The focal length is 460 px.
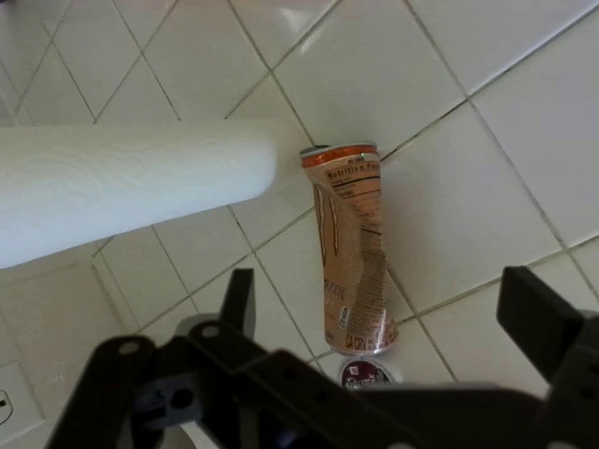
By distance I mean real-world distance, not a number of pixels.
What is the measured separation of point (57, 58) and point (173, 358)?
1.753 ft

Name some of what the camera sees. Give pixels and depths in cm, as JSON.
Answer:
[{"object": "can", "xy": [350, 249], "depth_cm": 32.9}]

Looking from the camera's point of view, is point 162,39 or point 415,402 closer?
point 415,402

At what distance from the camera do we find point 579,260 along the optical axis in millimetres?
280

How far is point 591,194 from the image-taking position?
0.883ft

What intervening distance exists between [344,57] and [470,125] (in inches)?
4.10

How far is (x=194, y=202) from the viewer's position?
0.925 feet

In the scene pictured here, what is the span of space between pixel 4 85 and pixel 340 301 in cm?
55.2

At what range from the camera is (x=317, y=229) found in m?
0.38

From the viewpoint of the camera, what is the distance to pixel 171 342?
0.12 metres

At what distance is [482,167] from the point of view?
0.30 metres

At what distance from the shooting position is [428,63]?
0.995 ft

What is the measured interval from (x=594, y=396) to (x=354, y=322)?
0.771 feet

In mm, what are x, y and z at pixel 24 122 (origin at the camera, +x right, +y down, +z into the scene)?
(-361, -134, 598)

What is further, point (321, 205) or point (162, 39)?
point (162, 39)

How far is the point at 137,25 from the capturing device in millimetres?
444

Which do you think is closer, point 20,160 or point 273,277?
point 20,160

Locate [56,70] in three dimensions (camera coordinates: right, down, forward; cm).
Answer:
(-28.4, -18.0, 53.2)
